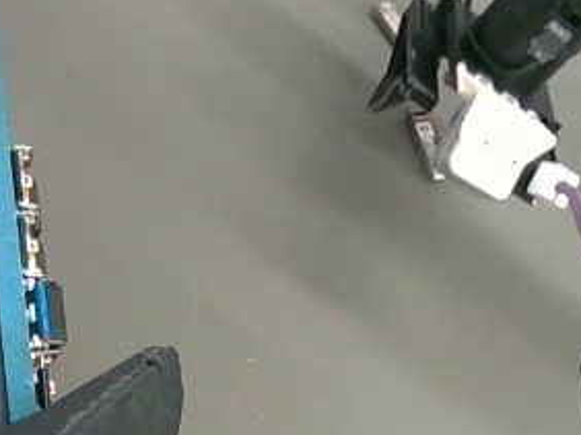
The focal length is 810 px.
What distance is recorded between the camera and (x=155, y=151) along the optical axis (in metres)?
0.514

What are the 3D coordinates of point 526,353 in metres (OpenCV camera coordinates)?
(0.165, 0.095, 0.545)

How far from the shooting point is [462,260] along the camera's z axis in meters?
0.558

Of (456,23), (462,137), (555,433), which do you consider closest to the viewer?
(462,137)

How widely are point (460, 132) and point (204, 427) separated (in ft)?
0.707

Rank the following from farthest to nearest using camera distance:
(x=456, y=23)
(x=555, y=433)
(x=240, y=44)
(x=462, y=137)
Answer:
(x=240, y=44) → (x=555, y=433) → (x=456, y=23) → (x=462, y=137)

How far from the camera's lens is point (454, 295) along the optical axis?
0.544m

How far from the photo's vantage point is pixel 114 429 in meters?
0.116

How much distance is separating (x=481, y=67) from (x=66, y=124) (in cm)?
24.8

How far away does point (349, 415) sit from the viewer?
1.593ft

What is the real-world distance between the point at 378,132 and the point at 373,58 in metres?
0.064

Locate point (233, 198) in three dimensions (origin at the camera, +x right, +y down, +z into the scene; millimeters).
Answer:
(-35, -11, 519)

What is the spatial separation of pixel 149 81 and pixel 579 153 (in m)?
0.346

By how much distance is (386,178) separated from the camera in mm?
565

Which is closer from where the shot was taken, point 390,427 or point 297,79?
point 390,427

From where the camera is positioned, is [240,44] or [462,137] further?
[240,44]

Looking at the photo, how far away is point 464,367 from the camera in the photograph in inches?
20.63

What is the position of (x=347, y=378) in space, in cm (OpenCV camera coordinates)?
(3.6, 10.0, 49.5)

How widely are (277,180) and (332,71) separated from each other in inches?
4.10

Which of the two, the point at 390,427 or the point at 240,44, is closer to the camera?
the point at 390,427

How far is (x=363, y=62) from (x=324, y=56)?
0.103ft

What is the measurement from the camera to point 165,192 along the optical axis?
1.660ft

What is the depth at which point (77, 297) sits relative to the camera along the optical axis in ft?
1.512
